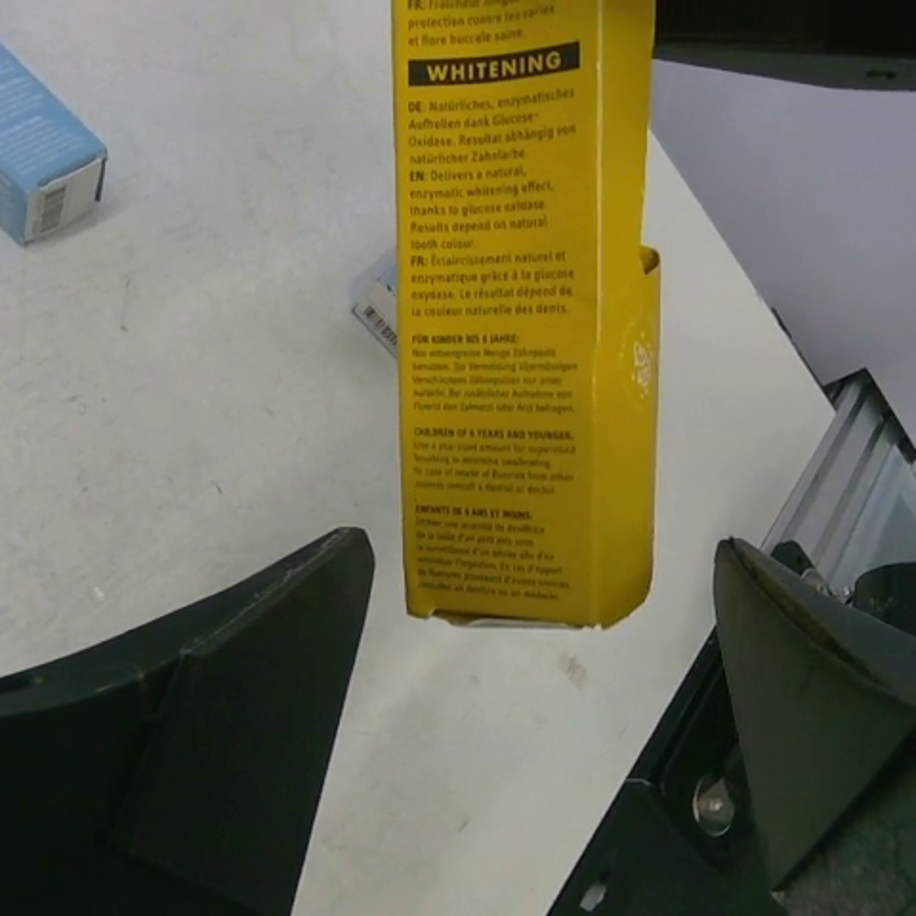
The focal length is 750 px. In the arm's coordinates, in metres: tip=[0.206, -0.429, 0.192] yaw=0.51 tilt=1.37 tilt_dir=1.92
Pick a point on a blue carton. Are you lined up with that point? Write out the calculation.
Blue carton: pixel (31, 163)
Going straight down, the gripper lands at: (539, 552)
Error right in the image ~ -0.112 m
Error up in the image ~ 0.138 m
Image right, in the arm's axes = (cos(yaw), sin(yaw)) = (cos(0.51), sin(0.51)) = (0.873, 0.488)
Image up, in the arm's axes = (-sin(yaw), cos(yaw)) = (-0.488, 0.873)
Move = error right * image right + error up * image up = -0.112 * (0.873, 0.488) + 0.138 * (-0.488, 0.873) = (-0.165, 0.066) m
Goal = tip + move = (0.206, -0.429) + (-0.165, 0.066) = (0.041, -0.363) m
Distance to move = sqrt((-0.165)**2 + 0.066**2) = 0.178 m
Lined up (within 0.02 m)? 0.178 >= 0.02, so no
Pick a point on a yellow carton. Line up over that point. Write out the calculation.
Yellow carton: pixel (527, 277)
Going straight down, the gripper lands at: (539, 552)
Error right in the image ~ -0.035 m
Error up in the image ~ 0.024 m
Image right, in the arm's axes = (cos(yaw), sin(yaw)) = (cos(0.51), sin(0.51)) = (0.873, 0.488)
Image up, in the arm's axes = (-sin(yaw), cos(yaw)) = (-0.488, 0.873)
Move = error right * image right + error up * image up = -0.035 * (0.873, 0.488) + 0.024 * (-0.488, 0.873) = (-0.042, 0.004) m
Goal = tip + move = (0.206, -0.429) + (-0.042, 0.004) = (0.164, -0.425) m
Distance to move = sqrt((-0.042)**2 + 0.004**2) = 0.042 m
Lined up before moving (within 0.02 m)? 0.042 >= 0.02, so no
